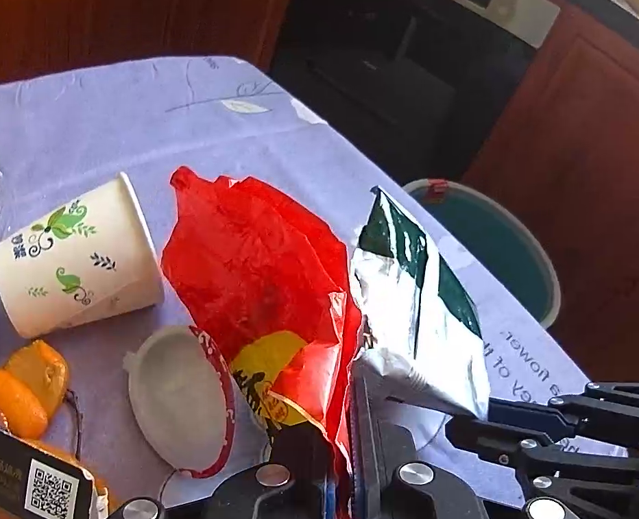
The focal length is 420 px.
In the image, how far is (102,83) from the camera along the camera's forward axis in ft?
1.219

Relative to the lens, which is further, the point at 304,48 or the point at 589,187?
the point at 304,48

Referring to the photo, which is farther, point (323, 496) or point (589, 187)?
point (589, 187)

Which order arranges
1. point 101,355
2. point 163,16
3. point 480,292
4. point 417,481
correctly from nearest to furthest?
point 417,481 → point 101,355 → point 480,292 → point 163,16

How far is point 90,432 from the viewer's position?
0.167m

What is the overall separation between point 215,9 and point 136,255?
47.90 inches

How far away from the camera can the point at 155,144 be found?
32.6cm

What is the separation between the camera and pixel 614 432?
0.146 metres

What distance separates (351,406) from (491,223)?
49.3 cm

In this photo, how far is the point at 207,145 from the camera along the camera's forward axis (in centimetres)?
34.3

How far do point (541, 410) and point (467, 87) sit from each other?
2.138 feet

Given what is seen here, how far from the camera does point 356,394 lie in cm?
10.9

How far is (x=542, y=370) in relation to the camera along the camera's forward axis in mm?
278

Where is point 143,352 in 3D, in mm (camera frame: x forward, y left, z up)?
(189, 86, -44)

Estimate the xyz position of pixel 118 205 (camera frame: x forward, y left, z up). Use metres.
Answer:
(0.183, 0.095, 0.027)

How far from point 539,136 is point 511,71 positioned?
12.0cm

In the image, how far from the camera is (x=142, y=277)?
0.189 metres

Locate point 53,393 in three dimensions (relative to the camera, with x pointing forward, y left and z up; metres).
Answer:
(0.160, 0.125, -0.059)

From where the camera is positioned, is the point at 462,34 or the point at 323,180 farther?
the point at 462,34

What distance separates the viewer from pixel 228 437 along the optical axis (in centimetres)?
18.2

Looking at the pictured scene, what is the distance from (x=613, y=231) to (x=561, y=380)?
0.433 metres

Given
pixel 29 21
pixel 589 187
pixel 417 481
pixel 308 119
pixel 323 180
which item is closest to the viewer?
pixel 417 481

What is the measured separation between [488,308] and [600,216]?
439mm
